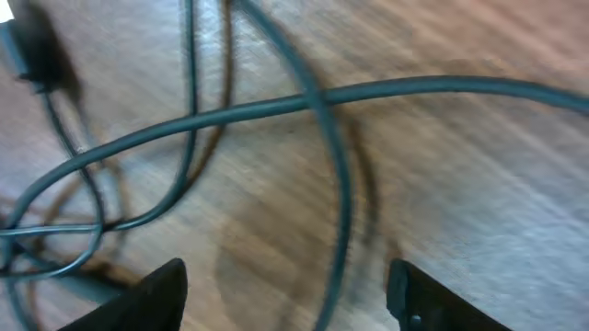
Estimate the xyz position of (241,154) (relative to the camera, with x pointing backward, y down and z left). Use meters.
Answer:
(-0.098, -0.003, 0.016)

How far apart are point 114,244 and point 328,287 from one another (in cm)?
8.4

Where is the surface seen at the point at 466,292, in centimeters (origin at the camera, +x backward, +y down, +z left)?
(-9.5, 4.1, -5.6)

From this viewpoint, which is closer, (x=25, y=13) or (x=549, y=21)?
(x=549, y=21)

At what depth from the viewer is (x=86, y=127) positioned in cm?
10.7

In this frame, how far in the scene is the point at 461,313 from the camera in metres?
0.06

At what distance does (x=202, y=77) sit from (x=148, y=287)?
0.06 metres

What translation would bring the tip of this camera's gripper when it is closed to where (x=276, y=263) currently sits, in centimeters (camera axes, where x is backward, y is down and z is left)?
(-1.1, 0.0, 0.5)

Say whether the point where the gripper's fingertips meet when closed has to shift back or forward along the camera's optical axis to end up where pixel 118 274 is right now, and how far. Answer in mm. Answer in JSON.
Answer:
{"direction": "forward", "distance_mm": 25}

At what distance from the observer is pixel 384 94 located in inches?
3.33

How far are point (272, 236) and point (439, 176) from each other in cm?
5.7

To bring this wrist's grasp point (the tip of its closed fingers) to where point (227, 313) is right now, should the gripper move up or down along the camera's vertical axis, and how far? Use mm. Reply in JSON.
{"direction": "down", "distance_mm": 23}

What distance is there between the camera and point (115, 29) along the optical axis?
96 millimetres

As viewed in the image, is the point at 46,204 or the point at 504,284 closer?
the point at 504,284

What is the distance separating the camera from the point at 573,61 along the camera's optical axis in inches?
2.98

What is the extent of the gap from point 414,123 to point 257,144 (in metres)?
0.05

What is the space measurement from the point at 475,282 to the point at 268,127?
8.2 centimetres

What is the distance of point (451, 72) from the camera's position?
0.267 ft

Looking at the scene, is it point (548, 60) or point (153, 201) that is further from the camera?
point (153, 201)

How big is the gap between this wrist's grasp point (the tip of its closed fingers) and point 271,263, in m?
0.01

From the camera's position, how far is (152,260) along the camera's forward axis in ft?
0.38

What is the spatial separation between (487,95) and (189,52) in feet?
0.29

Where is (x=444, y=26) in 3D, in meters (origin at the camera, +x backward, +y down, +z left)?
(-0.079, -0.037, -0.041)

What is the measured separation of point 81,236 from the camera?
119 mm

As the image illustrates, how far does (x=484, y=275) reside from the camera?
0.09m
